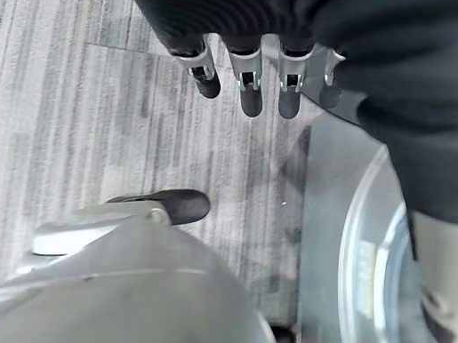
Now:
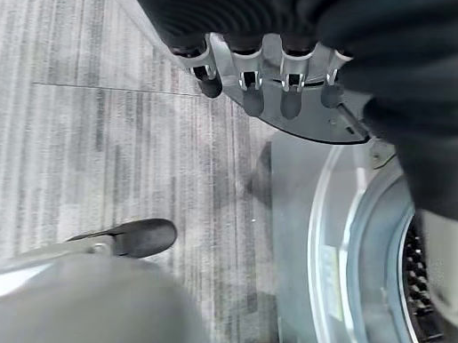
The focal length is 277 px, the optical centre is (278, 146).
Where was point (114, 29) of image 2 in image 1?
out of view
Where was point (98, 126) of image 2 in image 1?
[144, 92]
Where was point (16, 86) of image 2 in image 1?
[70, 45]
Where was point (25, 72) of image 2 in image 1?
[79, 31]
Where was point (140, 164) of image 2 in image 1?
[181, 135]
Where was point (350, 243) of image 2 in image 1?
[394, 242]
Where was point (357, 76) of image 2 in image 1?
on the gripper
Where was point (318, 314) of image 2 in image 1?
[347, 306]
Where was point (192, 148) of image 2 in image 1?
[232, 124]
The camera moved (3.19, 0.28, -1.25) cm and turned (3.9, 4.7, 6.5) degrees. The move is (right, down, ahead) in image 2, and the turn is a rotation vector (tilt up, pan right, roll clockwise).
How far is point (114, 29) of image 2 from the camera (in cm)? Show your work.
Same point in image 1: out of view, so can't triangulate
Depth ≈ 52.8 cm
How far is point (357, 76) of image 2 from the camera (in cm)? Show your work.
Same point in image 1: it moves with the camera, so can't triangulate
Depth ≈ 7.0 cm
